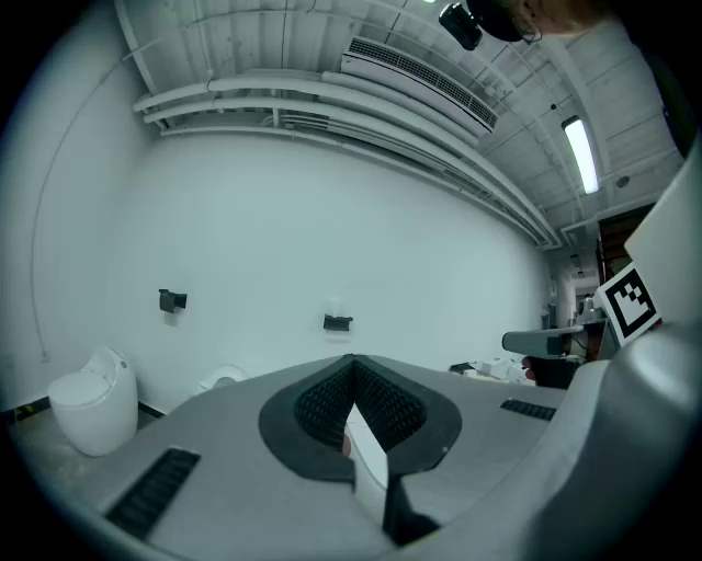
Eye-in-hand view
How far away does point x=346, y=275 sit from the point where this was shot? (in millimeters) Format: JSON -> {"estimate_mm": 1143}
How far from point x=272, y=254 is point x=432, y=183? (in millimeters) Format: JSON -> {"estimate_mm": 1696}
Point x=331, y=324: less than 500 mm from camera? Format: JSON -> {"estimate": false}
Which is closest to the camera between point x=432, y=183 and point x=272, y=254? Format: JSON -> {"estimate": "point x=272, y=254"}
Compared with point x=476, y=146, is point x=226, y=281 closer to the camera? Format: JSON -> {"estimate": true}
